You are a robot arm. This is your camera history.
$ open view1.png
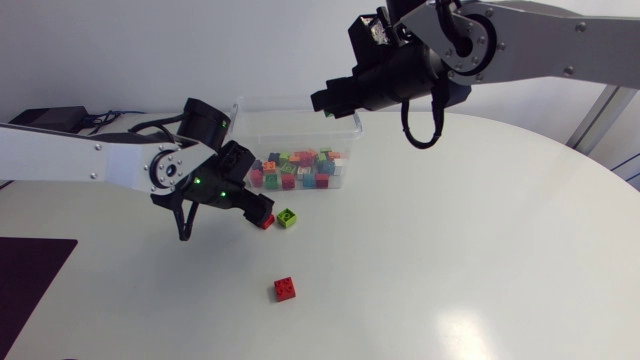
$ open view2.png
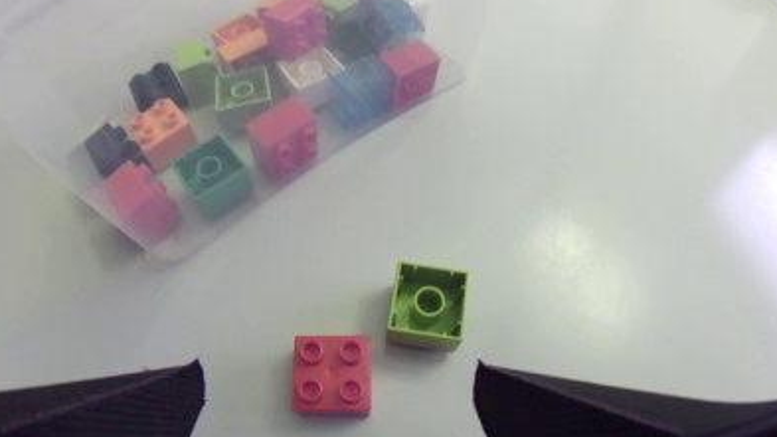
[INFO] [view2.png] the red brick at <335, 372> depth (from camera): 17.7 cm.
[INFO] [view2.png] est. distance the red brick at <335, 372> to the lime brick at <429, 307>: 5.1 cm.
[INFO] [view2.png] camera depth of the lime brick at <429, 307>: 19.4 cm.
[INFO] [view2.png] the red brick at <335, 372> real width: 3.2 cm.
